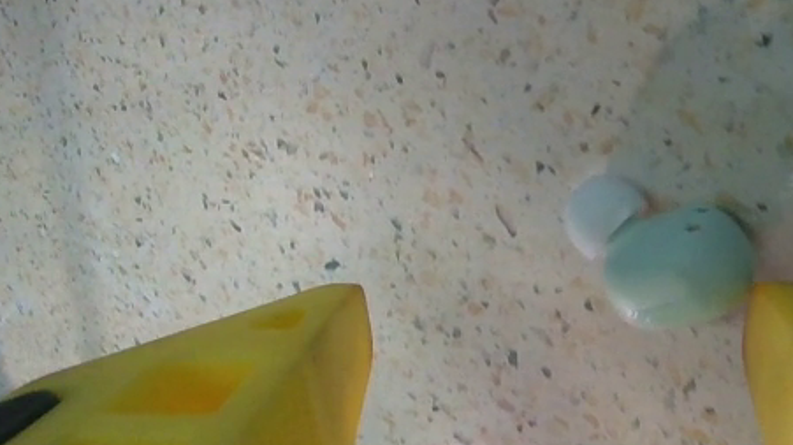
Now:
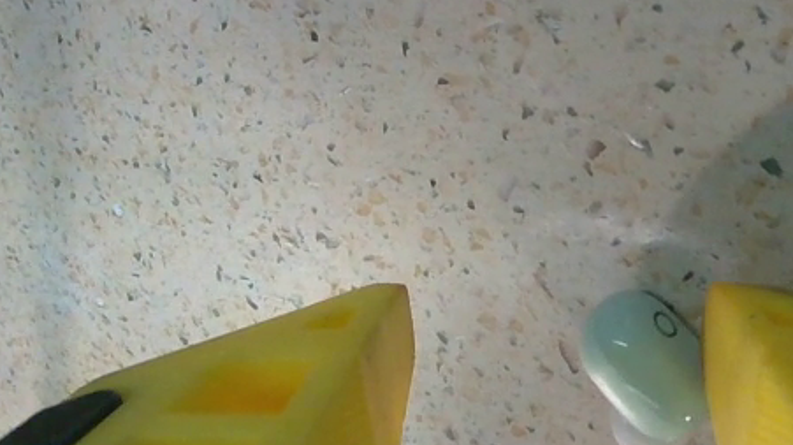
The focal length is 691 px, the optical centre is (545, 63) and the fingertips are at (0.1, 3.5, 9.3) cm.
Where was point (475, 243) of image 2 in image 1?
[409, 118]
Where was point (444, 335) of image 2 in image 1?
[397, 221]
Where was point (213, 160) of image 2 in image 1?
[184, 88]
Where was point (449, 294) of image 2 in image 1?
[395, 177]
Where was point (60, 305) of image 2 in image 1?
[85, 264]
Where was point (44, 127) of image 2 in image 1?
[47, 89]
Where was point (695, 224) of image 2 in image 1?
[593, 52]
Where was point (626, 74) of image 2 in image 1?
out of view
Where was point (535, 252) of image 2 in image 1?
[460, 115]
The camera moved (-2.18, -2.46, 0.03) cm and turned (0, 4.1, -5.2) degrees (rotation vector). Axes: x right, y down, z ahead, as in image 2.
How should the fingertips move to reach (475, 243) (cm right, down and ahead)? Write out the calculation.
In image 1: (409, 118)
Lens distortion: small
Corrected for the turn = (409, 118) rotated by (0, -4.1, 5.2) degrees = (352, 104)
Parallax in y = 104 − 243 = -139 px
Pixels from centre = 104 − 63 = 41 px
Depth = (focal length × move down − pixels from centre × move ahead) / parallax = (691 × (-2.46) − 41 × 0.03) / (-139) = (-1699.86 − 1.23) / (-139) = -1701.09 / (-139) = 12.2 cm
Right of the camera = (x − centre x) × depth / focal length = (475 − 545) × 12.2 / 691 = -1.2 cm
Down from the camera = (y − centre y) × depth / focal length = (243 − 63) × 12.2 / 691 = 3.2 cm
Offset = (right, down, depth) − fingertips = (-1.2, 3.2, 12.2) − (0.1, 3.5, 9.3) = (-1.3, -0.3, 2.9) cm
Between the fingers? no
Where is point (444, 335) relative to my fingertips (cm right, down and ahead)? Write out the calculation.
In image 1: (397, 221)
Lens distortion: small
Corrected for the turn = (397, 221) rotated by (0, -4.1, 5.2) degrees = (330, 207)
Parallax in y = 207 − 335 = -128 px
Pixels from centre = 207 − 63 = 144 px
Depth = (focal length × move down − pixels from centre × move ahead) / parallax = (691 × (-2.46) − 144 × 0.03) / (-128) = (-1699.86 − 4.32) / (-128) = -1704.18 / (-128) = 13.3 cm
Right of the camera = (x − centre x) × depth / focal length = (444 − 545) × 13.3 / 691 = -1.9 cm
Down from the camera = (y − centre y) × depth / focal length = (335 − 63) × 13.3 / 691 = 5.2 cm
Offset = (right, down, depth) − fingertips = (-1.9, 5.2, 13.3) − (0.1, 3.5, 9.3) = (-2.0, 1.7, 4.0) cm
Between the fingers? no
